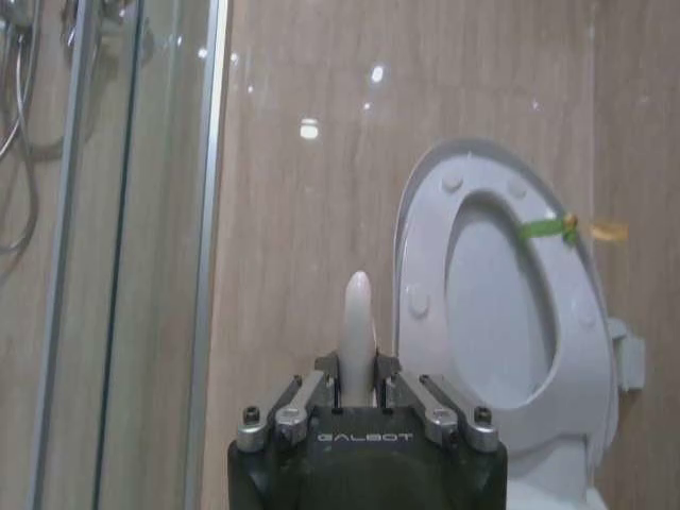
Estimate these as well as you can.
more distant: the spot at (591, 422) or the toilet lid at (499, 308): the toilet lid at (499, 308)
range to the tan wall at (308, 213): 36.1 inches
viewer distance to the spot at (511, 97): 39.2 inches
